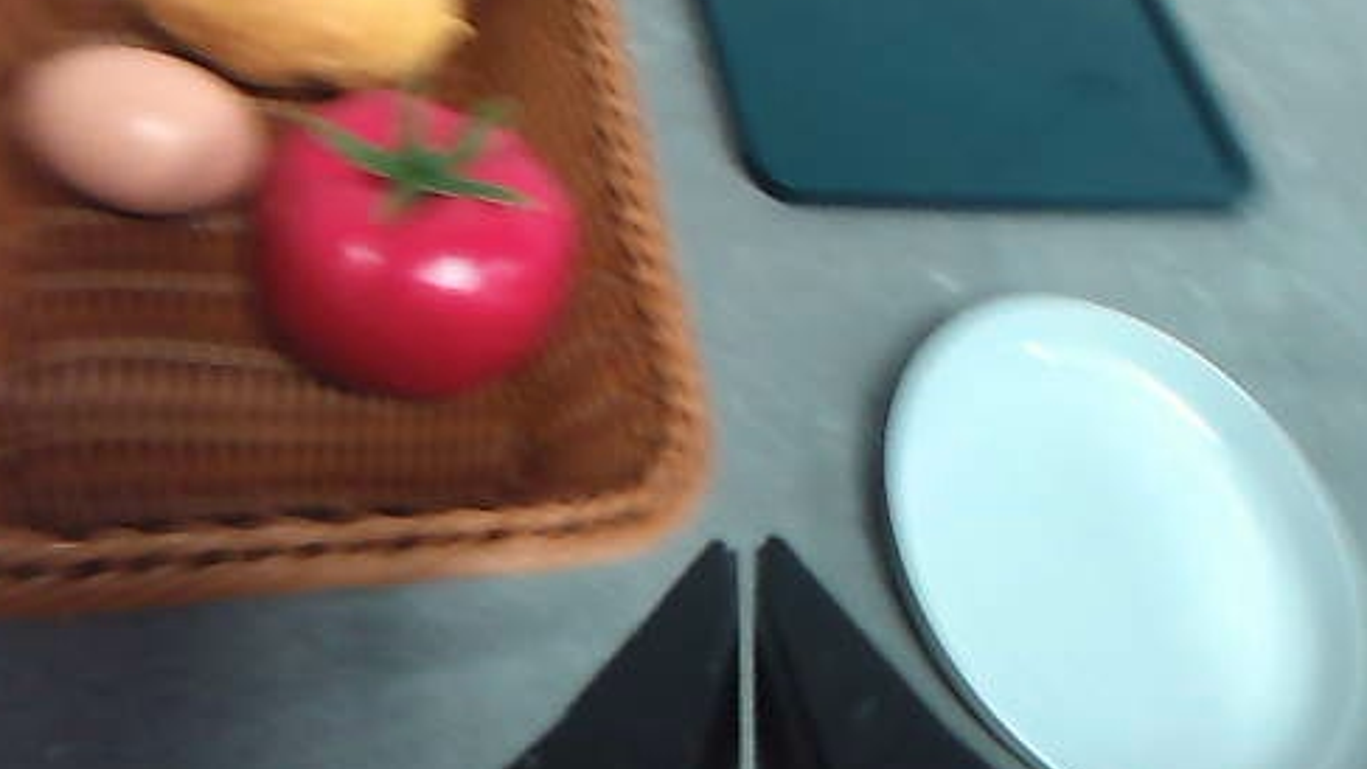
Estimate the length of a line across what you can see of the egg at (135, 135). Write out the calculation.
Actual size ≈ 4.2 cm
Edges: (121, 209), (152, 55)
Apparent size = √((152 - 121)² + (209 - 55)²) = 157 px
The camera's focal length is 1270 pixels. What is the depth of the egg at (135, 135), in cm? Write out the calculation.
Depth = focal length × actual size / apparent size = 1270 × 4.2 / 157 = 34.0 cm
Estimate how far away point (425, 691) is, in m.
0.330
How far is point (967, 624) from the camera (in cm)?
40.3
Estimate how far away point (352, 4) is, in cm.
36.6
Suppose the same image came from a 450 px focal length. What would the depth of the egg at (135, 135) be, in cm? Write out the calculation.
Depth = focal length × actual size / apparent size = 450 × 4.2 / 157 = 12.0 cm
